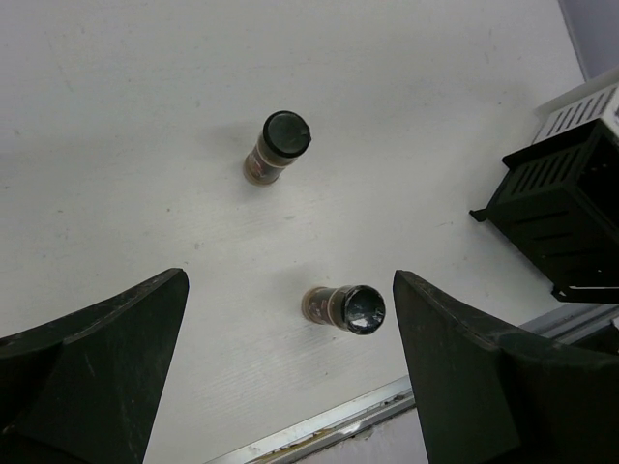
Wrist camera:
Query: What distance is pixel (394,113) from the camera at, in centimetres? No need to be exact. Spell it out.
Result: forty-eight centimetres
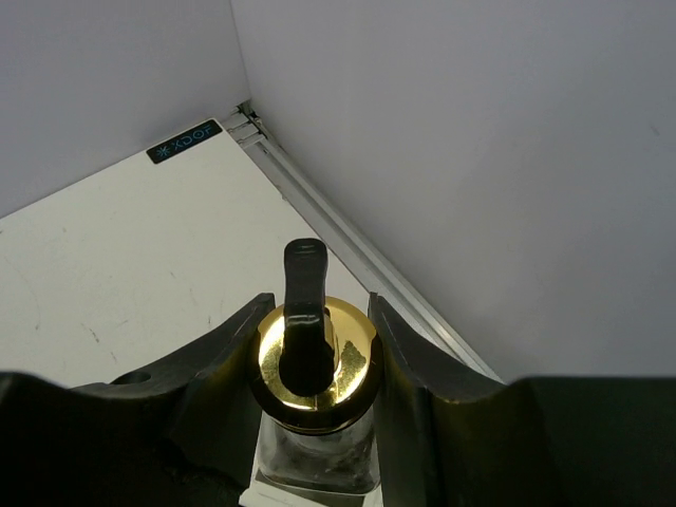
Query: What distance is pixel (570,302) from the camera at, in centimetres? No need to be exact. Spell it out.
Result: thirty-three centimetres
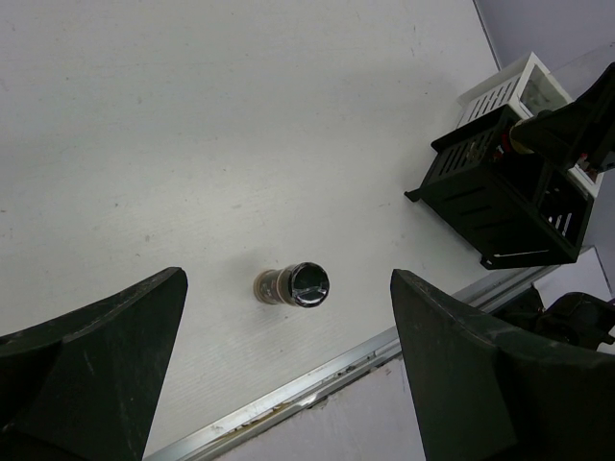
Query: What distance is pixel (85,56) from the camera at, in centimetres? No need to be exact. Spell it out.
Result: thirty-nine centimetres
